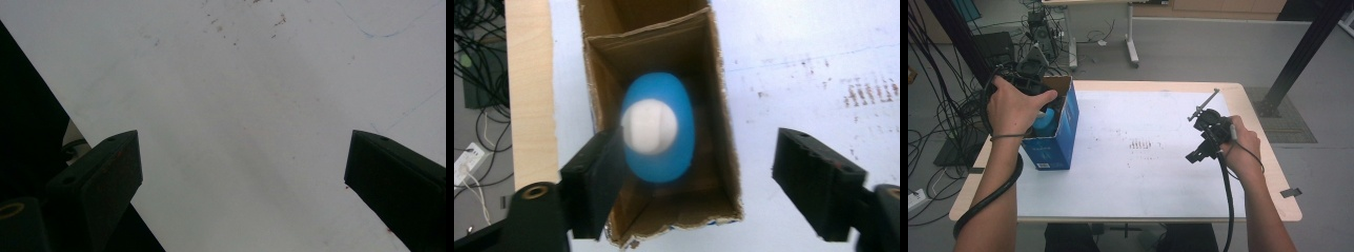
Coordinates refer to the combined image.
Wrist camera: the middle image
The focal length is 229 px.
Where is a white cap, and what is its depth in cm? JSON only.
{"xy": [657, 126], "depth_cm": 12.2}
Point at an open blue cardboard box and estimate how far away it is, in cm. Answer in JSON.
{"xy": [722, 105], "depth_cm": 16.1}
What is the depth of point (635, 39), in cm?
18.0
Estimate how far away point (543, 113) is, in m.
0.36
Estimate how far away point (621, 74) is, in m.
0.24
